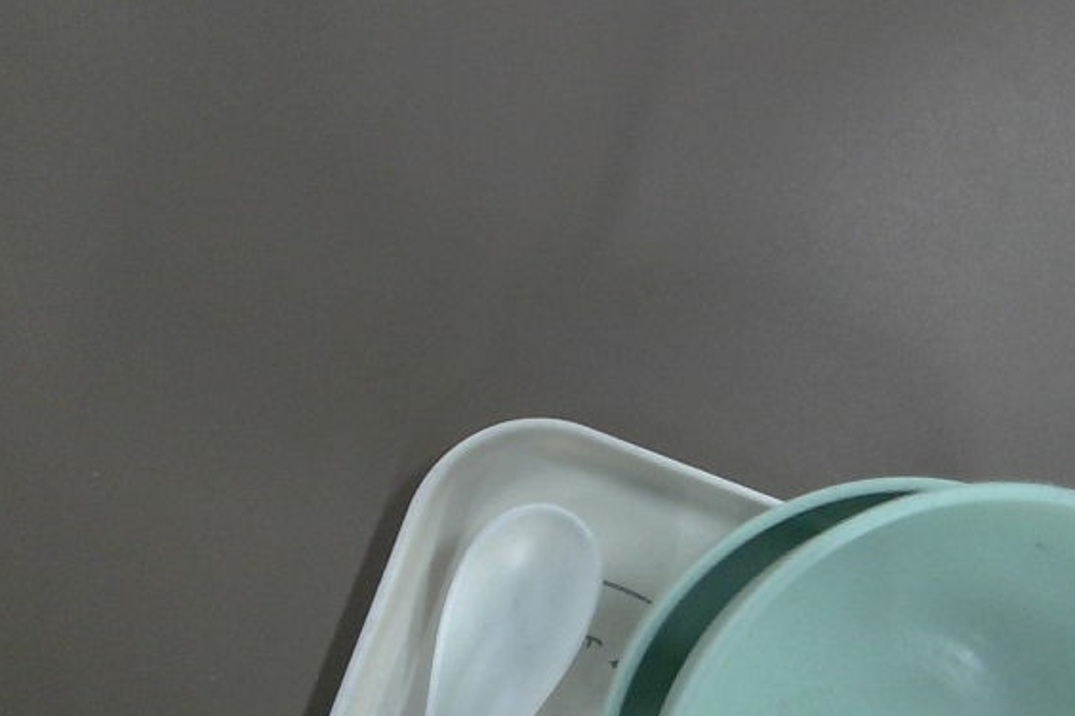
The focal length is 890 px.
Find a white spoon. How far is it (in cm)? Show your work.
Position in the image: (502, 640)
Opposite edges: (432, 663), (542, 702)
Span in pixels = sqrt((542 - 432)^2 + (702 - 663)^2) = 117 px
Physical span ≈ 2.9 cm
Depth = focal length * physical span / span in pixels = 890 * 2.9 / 117 = 22.1 cm
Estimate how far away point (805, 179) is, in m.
0.25
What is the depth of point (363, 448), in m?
0.23
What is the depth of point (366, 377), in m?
0.24
